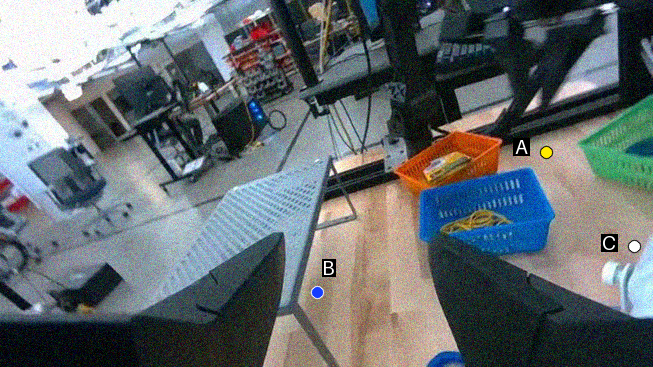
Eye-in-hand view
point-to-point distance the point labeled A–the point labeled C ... 232 mm
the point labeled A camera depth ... 550 mm
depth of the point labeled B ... 502 mm
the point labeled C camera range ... 355 mm
